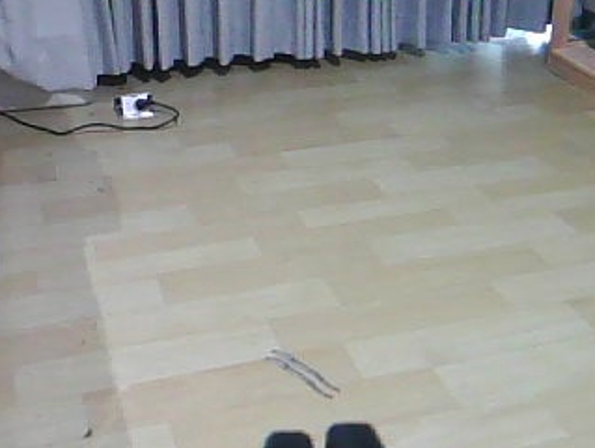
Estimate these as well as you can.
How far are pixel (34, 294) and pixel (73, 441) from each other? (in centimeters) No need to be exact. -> 50 centimeters
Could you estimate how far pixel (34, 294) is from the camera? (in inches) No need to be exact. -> 76 inches
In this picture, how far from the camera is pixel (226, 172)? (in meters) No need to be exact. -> 2.48 meters
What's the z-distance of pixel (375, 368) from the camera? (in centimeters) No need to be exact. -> 169 centimeters
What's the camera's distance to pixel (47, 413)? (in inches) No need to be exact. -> 62 inches
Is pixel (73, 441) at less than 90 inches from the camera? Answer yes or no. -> Yes
